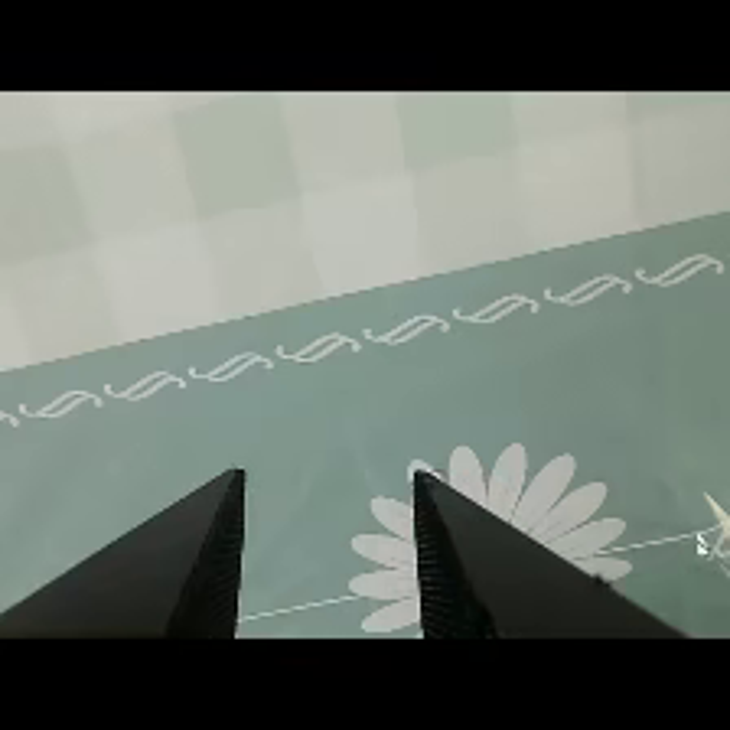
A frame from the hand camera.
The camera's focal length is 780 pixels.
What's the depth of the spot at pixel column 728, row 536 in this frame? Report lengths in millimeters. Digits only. 327
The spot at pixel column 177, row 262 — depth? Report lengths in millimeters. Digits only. 293
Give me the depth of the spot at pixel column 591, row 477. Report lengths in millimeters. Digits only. 319
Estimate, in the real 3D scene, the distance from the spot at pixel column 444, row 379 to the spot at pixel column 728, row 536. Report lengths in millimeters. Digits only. 140
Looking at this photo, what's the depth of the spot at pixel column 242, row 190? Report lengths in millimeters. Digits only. 284
